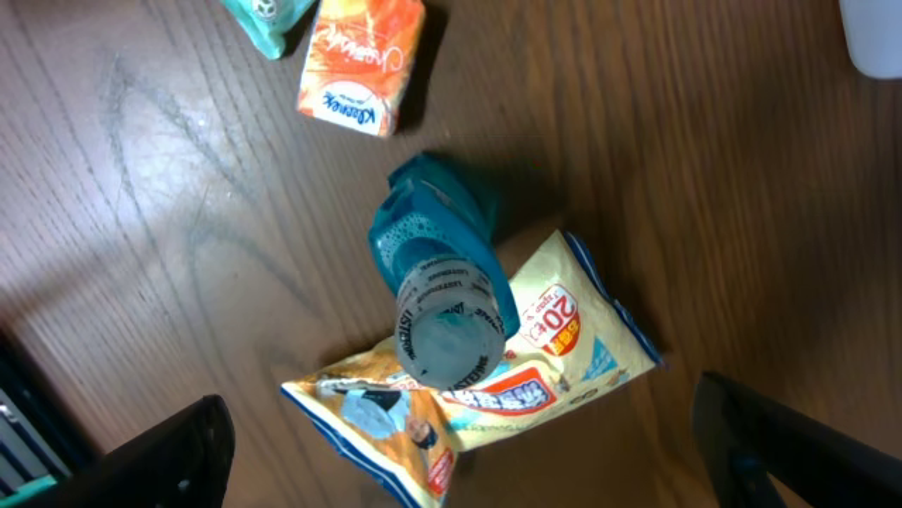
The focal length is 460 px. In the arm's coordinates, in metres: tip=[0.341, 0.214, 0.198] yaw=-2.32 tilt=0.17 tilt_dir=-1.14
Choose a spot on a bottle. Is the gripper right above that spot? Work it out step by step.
Bottle: at (433, 223)
Where the gripper would land: (439, 349)
Offset right in the image ~ 0.000 m
Offset up in the image ~ 0.025 m
Image right, in the arm's axes = (cos(yaw), sin(yaw)) = (cos(-2.32), sin(-2.32)) = (-0.681, -0.732)
Image up, in the arm's axes = (-sin(yaw), cos(yaw)) = (0.732, -0.681)
Move = offset right * image right + offset up * image up = 0.000 * (-0.681, -0.732) + 0.025 * (0.732, -0.681) = (0.018, -0.017) m
Goal = tip + move = (0.341, 0.214) + (0.018, -0.017) = (0.359, 0.197) m
Distance to move = sqrt(0.018**2 + (-0.017)**2) = 0.025 m
Lined up (within 0.02 m)? 0.025 >= 0.02, so no
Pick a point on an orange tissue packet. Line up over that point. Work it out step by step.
Orange tissue packet: at (364, 40)
Where the gripper would land: (439, 349)
Offset right in the image ~ -0.033 m
Offset up in the image ~ 0.100 m
Image right, in the arm's axes = (cos(yaw), sin(yaw)) = (cos(-2.32), sin(-2.32)) = (-0.681, -0.732)
Image up, in the arm's axes = (-sin(yaw), cos(yaw)) = (0.732, -0.681)
Move = offset right * image right + offset up * image up = -0.033 * (-0.681, -0.732) + 0.100 * (0.732, -0.681) = (0.096, -0.044) m
Goal = tip + move = (0.341, 0.214) + (0.096, -0.044) = (0.437, 0.170) m
Distance to move = sqrt(0.096**2 + (-0.044)**2) = 0.106 m
Lined up before moving (within 0.02 m)? 0.106 >= 0.02, so no
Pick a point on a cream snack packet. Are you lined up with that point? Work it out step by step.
Cream snack packet: at (399, 425)
Where the gripper would land: (439, 349)
Offset right in the image ~ -0.020 m
Offset up in the image ~ -0.135 m
Image right, in the arm's axes = (cos(yaw), sin(yaw)) = (cos(-2.32), sin(-2.32)) = (-0.681, -0.732)
Image up, in the arm's axes = (-sin(yaw), cos(yaw)) = (0.732, -0.681)
Move = offset right * image right + offset up * image up = -0.020 * (-0.681, -0.732) + (-0.135) * (0.732, -0.681) = (-0.085, 0.107) m
Goal = tip + move = (0.341, 0.214) + (-0.085, 0.107) = (0.256, 0.321) m
Distance to move = sqrt((-0.085)**2 + 0.107**2) = 0.137 m
Lined up (within 0.02 m)? 0.137 >= 0.02, so no
